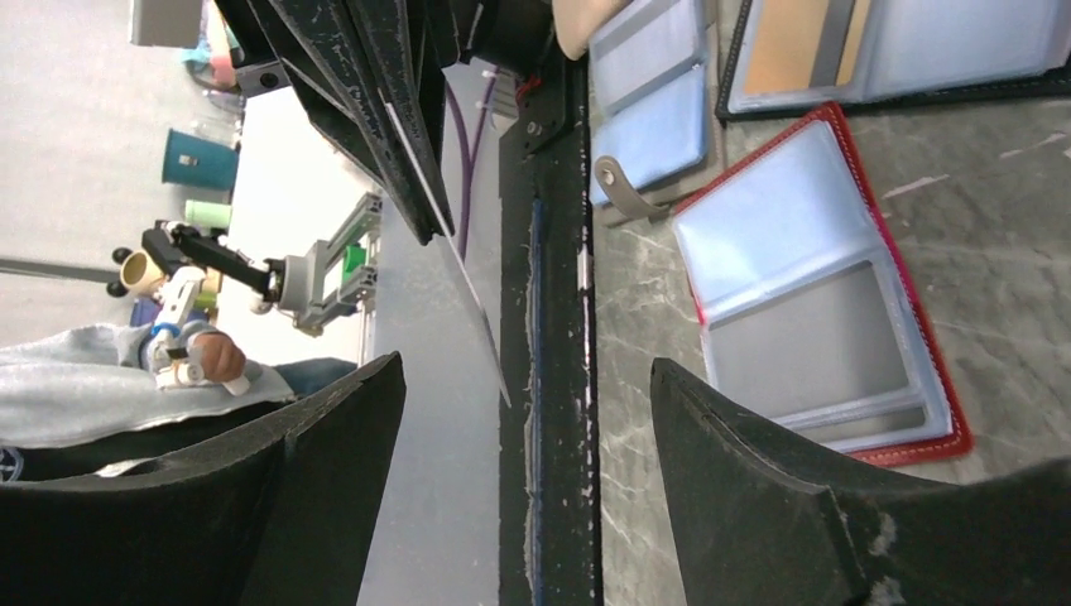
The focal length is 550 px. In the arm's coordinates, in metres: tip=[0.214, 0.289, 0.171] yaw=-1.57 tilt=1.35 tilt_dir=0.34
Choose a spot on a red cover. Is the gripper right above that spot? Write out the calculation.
Red cover: at (946, 447)
Going straight down, the gripper lands at: (821, 402)
Error right in the image ≈ 0.038 m
Error up in the image ≈ -0.019 m
Image right, in the arm's axes = (cos(yaw), sin(yaw)) = (cos(-1.57), sin(-1.57)) = (0.001, -1.000)
Image up, in the arm's axes = (-sin(yaw), cos(yaw)) = (1.000, 0.001)
Move = error right × image right + error up × image up = 0.038 × (0.001, -1.000) + (-0.019) × (1.000, 0.001) = (-0.019, -0.038) m
Target = tip + move = (0.214, 0.289) + (-0.019, -0.038) = (0.195, 0.251) m
Length of the move = √((-0.019)² + (-0.038)²) = 0.042 m
Lined up (within 0.02 m)? 0.042 ≥ 0.02, so no
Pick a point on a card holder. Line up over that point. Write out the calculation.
Card holder: at (808, 308)
Going straight down, the gripper lands at: (821, 402)
Error right in the image ≈ -0.001 m
Error up in the image ≈ 0.041 m
Image right, in the arm's axes = (cos(yaw), sin(yaw)) = (cos(-1.57), sin(-1.57)) = (0.001, -1.000)
Image up, in the arm's axes = (-sin(yaw), cos(yaw)) = (1.000, 0.001)
Move = error right × image right + error up × image up = -0.001 × (0.001, -1.000) + 0.041 × (1.000, 0.001) = (0.041, 0.001) m
Target = tip + move = (0.214, 0.289) + (0.041, 0.001) = (0.255, 0.290) m
Length of the move = √(0.041² + 0.001²) = 0.041 m
Lined up to begin with (within 0.02 m)? 0.041 ≥ 0.02, so no
